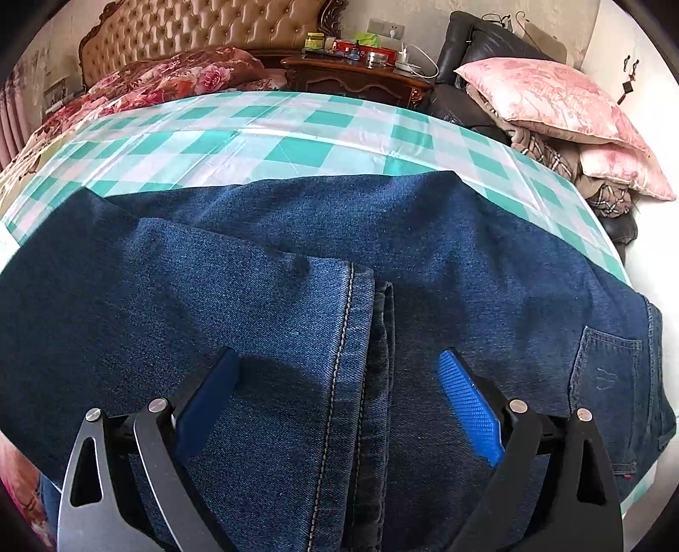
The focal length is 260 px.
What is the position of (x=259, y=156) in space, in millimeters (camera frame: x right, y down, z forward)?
(-79, -120, 224)

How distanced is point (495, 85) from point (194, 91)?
932 mm

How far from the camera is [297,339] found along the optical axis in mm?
111

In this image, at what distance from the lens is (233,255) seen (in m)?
0.128

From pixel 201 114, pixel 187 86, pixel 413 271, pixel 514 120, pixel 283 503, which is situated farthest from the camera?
pixel 187 86

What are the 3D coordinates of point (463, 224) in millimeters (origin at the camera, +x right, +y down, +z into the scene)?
(84, -39, 164)

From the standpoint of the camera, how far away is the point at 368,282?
4.69 inches

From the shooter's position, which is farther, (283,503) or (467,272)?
(467,272)

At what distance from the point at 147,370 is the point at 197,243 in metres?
0.074

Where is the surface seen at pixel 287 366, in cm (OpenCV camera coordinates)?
(-2.3, 3.6, 10.4)

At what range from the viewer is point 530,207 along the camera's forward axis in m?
0.242

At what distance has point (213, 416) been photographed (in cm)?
7.7

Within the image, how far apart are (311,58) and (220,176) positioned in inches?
37.39

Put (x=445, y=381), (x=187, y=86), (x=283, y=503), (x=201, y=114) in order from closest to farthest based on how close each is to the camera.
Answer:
(x=283, y=503) < (x=445, y=381) < (x=201, y=114) < (x=187, y=86)

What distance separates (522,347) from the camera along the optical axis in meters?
0.126

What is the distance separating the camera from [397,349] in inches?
4.76

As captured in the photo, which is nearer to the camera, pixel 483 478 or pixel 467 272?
pixel 483 478

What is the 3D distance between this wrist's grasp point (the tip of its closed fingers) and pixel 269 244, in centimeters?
7.5

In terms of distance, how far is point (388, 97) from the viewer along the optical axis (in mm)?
794

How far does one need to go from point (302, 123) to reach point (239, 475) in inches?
13.30

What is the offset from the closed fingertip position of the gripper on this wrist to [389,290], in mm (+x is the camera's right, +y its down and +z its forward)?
(24, -32, 6)

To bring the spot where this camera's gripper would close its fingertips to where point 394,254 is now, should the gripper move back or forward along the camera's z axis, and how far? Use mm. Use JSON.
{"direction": "forward", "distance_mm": 20}

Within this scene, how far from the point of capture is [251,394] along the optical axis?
9.8cm

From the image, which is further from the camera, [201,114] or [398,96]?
[398,96]

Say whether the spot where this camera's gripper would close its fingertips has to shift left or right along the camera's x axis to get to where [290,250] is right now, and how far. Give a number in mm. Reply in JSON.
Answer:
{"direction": "left", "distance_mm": 30}

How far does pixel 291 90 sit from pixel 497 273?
1027 millimetres

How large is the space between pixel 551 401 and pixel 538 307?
0.065 metres
